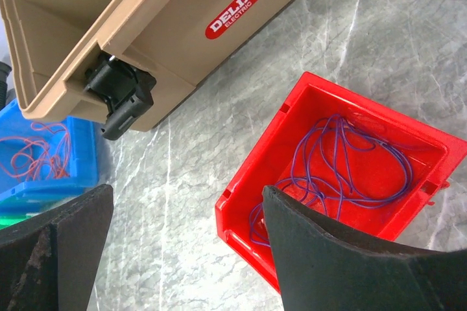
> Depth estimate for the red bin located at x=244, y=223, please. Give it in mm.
~297 millimetres
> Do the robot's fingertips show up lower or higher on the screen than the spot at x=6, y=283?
higher
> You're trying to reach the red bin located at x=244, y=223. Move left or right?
right
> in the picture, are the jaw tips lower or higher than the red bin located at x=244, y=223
higher
